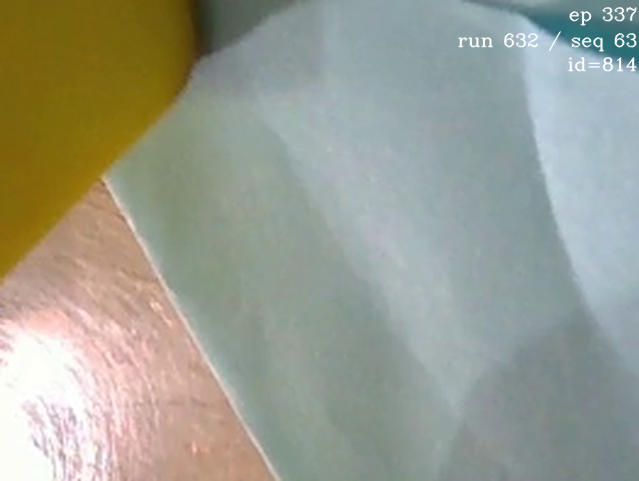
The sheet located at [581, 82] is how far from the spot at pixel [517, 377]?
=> 2.3 cm.
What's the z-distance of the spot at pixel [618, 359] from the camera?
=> 6.4 cm.
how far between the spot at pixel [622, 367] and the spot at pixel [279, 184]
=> 3.4 cm.
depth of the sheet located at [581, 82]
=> 6.0 cm.
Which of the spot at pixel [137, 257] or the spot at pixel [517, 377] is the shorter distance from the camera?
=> The spot at pixel [517, 377].
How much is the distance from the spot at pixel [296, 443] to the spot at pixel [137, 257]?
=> 2.7 cm.
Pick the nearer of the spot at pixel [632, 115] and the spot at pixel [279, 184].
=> The spot at pixel [632, 115].
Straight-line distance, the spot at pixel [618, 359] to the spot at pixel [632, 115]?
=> 1.7 cm.
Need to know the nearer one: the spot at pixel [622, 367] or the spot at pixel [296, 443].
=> The spot at pixel [622, 367].
